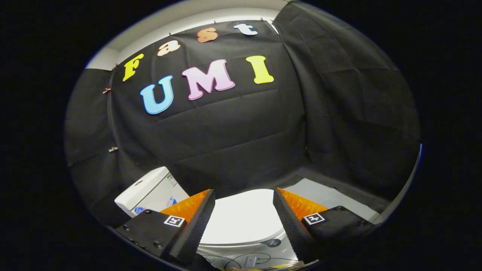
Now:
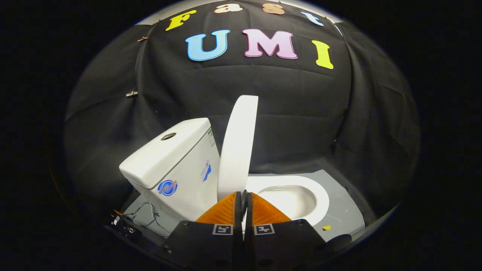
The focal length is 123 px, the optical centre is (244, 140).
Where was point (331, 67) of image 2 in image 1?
[271, 79]
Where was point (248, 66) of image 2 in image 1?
[194, 109]
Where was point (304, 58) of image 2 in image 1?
[242, 81]
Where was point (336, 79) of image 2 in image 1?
[280, 89]
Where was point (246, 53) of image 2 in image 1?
[189, 97]
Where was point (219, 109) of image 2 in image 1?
[183, 154]
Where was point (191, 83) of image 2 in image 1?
[155, 135]
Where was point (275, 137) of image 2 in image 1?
[242, 165]
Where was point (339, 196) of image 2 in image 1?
[330, 198]
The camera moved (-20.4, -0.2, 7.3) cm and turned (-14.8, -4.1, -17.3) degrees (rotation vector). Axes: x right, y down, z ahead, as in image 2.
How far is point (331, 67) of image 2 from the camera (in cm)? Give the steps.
In image 1: (271, 79)
Lens distortion: too large to triangulate
Depth by eye ≈ 56.9 cm
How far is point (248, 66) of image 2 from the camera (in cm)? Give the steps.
In image 1: (194, 109)
Lens distortion: too large to triangulate
Depth by eye ≈ 63.4 cm
